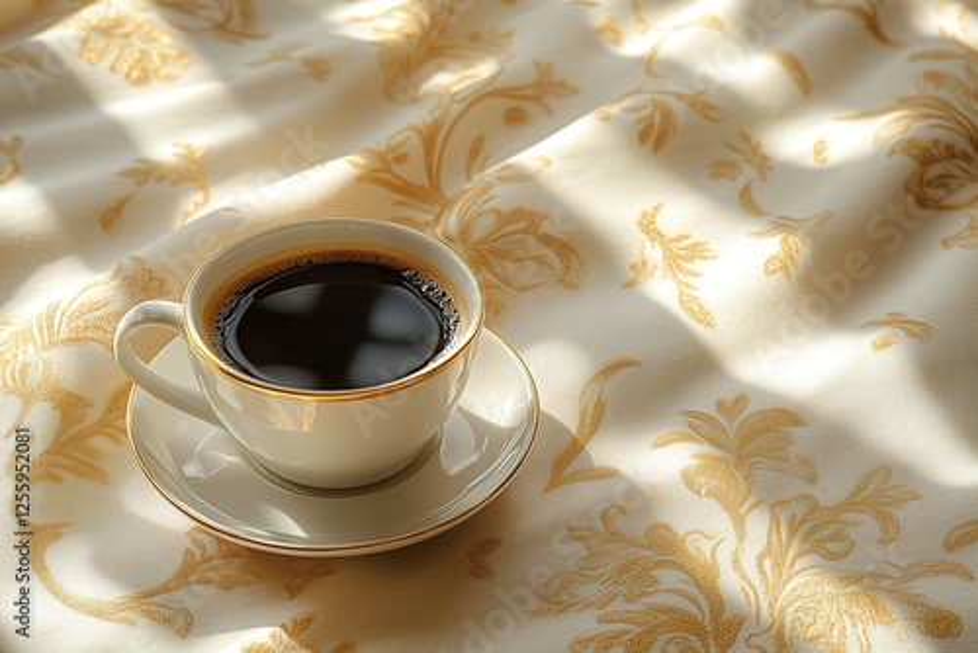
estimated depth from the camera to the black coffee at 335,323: 63.1 cm.
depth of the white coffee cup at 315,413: 58.4 cm.
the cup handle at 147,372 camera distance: 62.2 cm.
